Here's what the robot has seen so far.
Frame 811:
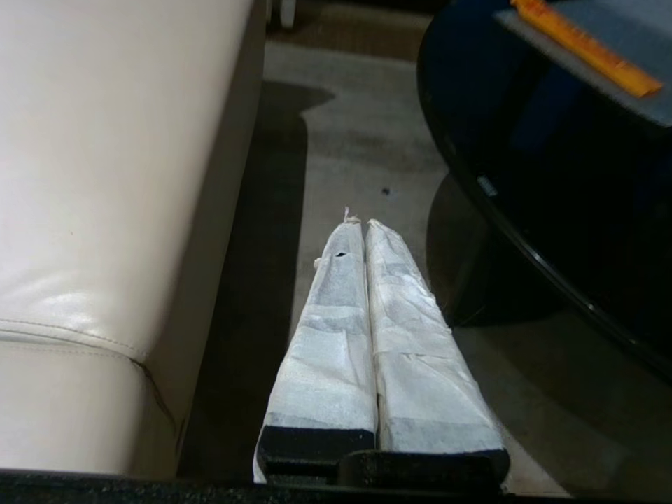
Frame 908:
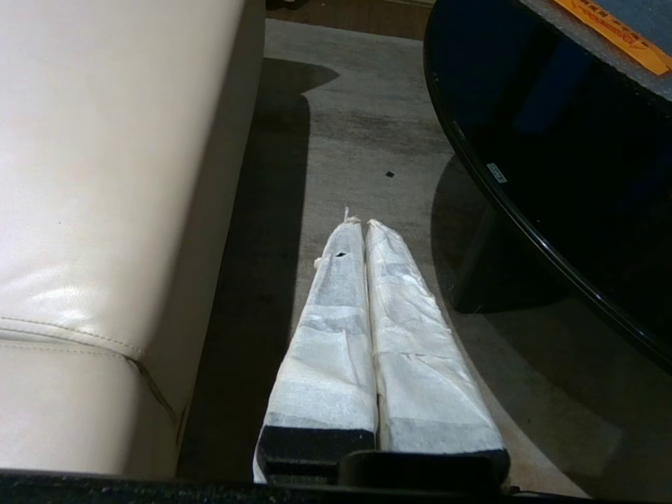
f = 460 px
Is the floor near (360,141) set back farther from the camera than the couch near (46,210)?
Yes
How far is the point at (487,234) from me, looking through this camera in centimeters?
65.2 centimetres
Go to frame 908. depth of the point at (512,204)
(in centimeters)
42.3 centimetres
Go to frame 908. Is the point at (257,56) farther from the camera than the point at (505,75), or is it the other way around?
The point at (257,56)
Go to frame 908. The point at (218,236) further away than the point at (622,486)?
No
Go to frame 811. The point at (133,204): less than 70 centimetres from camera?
Yes
